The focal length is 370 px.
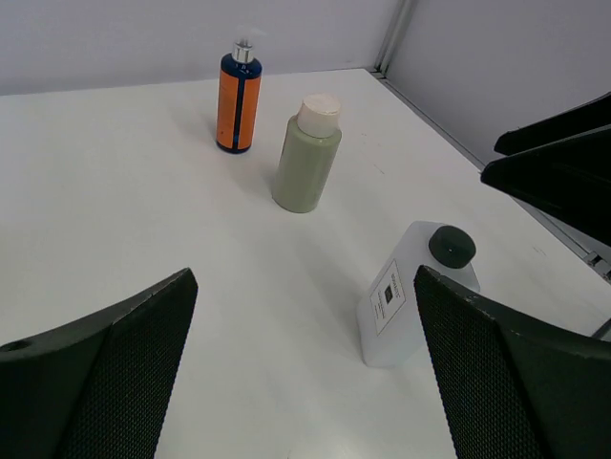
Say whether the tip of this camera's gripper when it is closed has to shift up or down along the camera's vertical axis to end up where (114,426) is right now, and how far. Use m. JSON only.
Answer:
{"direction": "down", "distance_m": 0.029}

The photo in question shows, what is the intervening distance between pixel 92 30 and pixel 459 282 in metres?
0.636

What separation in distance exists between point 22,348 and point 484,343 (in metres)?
0.103

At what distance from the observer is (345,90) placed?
0.809m

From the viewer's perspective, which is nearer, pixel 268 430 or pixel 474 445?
pixel 474 445

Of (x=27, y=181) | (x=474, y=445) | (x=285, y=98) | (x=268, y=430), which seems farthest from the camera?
(x=285, y=98)

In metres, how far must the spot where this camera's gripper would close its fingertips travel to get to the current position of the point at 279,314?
0.283

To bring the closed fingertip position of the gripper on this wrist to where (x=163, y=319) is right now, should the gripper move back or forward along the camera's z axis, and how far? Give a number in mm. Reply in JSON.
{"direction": "back", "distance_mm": 31}

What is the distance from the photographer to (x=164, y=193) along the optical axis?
1.645ft

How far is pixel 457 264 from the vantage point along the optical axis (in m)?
0.294

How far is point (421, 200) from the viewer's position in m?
0.611

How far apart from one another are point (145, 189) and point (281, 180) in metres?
0.182

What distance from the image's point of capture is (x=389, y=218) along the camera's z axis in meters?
0.566

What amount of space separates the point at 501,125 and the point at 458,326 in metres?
0.794

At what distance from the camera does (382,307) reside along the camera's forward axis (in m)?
0.364

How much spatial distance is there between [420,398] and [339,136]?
31.3 centimetres

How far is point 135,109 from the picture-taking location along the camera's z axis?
1.991 ft

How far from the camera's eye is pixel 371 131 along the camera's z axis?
720 mm

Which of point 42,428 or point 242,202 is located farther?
point 242,202

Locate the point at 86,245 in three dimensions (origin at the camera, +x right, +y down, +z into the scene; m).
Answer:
(-0.255, 0.014, 0.424)

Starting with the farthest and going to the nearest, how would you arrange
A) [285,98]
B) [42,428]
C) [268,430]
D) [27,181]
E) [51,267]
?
1. [285,98]
2. [27,181]
3. [51,267]
4. [268,430]
5. [42,428]

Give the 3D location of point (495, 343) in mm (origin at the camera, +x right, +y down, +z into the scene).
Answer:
(44, 26, 88)

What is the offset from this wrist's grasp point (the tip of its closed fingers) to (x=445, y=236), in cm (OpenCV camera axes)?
(11.3, -1.4, 15.3)

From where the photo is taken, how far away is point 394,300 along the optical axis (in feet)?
1.111

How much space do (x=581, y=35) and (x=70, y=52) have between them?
0.831 meters

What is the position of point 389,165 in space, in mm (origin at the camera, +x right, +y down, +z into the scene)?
(143, -117, 656)

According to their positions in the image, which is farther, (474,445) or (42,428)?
(474,445)
